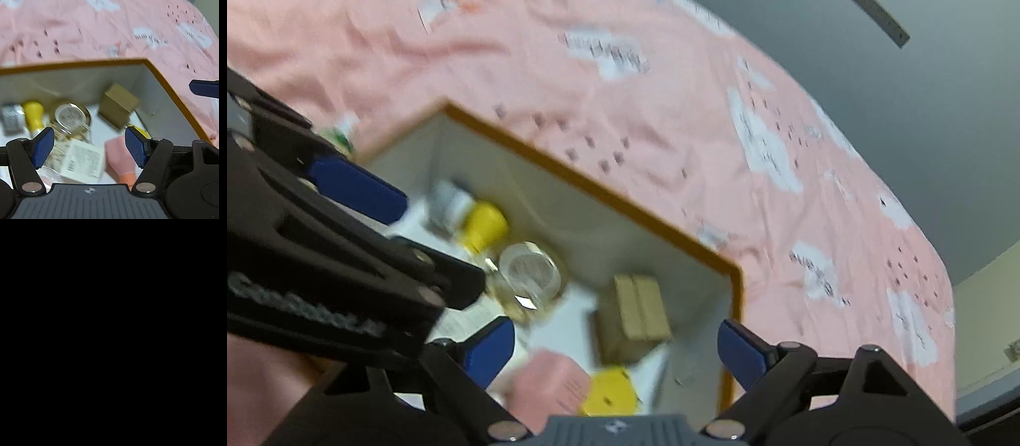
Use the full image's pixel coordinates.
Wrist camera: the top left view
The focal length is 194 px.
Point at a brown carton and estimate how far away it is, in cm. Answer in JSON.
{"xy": [118, 106], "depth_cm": 34.0}
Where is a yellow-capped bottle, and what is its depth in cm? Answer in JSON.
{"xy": [34, 114], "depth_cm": 31.0}
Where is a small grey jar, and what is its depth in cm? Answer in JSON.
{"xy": [10, 116], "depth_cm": 28.5}
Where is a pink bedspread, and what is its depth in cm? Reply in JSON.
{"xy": [36, 15], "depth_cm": 48.6}
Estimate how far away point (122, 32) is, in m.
0.620
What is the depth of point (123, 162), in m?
0.277
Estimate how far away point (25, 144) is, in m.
0.103
